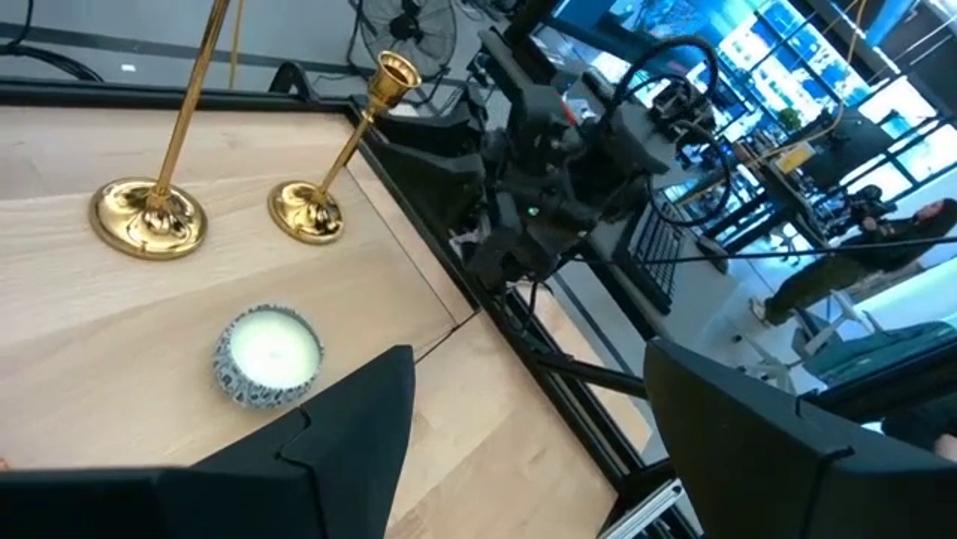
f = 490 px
what move, relative to the hand itself, reaches the candle at (266, 361)
[centimetres] No need to be exact. Answer: 14 cm to the left, 9 cm down, 16 cm forward
How far away from the fingertips is the gold holder at (301, 202) (centimetres)? No need to be exact. Answer: Roughly 35 cm
